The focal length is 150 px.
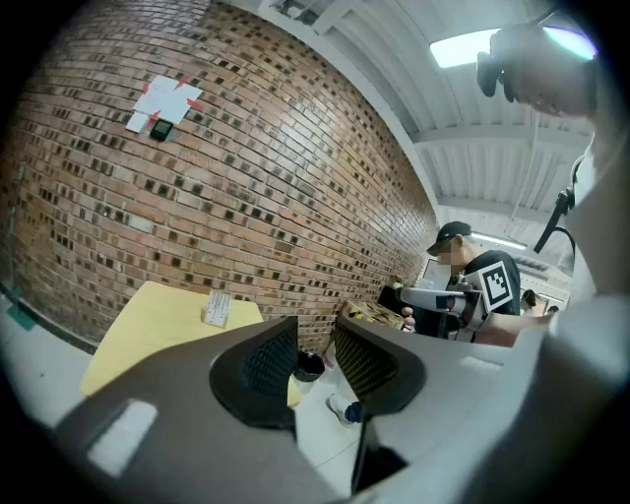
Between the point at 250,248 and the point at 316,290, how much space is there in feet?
1.89

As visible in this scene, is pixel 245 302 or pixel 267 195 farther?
pixel 245 302

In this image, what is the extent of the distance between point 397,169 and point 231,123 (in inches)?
56.71

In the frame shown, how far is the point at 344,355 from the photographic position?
8.7 cm

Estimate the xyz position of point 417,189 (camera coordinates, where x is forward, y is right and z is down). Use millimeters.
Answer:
(1623, 1306, -764)

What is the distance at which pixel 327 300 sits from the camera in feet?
3.84

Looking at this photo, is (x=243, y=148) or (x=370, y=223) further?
(x=370, y=223)

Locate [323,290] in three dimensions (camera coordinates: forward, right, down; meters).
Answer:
(1.118, 0.053, 0.327)

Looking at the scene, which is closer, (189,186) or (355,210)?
(189,186)

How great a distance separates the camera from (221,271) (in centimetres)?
69.2

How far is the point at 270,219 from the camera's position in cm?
76.9

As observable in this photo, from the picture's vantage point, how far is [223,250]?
67.6 centimetres

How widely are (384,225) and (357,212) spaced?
41.9 cm

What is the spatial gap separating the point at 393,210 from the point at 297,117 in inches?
46.67

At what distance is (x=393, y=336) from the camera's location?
6.4cm

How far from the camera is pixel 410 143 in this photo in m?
1.33

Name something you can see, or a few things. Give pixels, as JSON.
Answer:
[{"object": "tabletop", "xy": [149, 330]}]

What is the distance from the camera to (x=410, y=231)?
1739mm
